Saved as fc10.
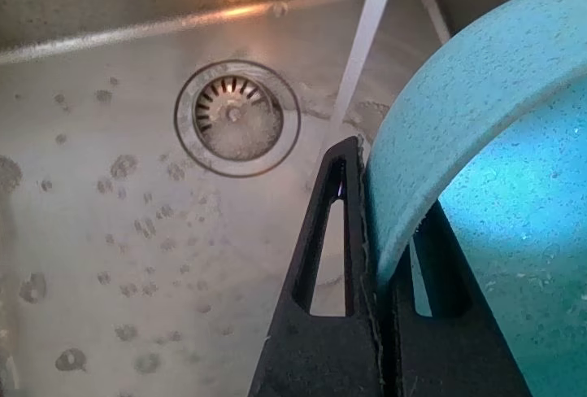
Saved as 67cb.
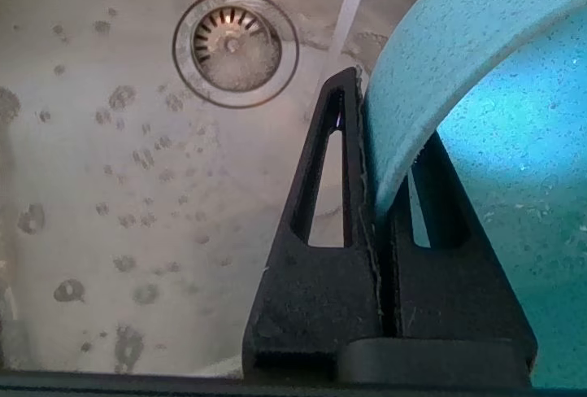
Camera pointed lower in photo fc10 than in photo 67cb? No.
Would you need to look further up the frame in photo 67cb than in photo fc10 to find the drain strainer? Yes.
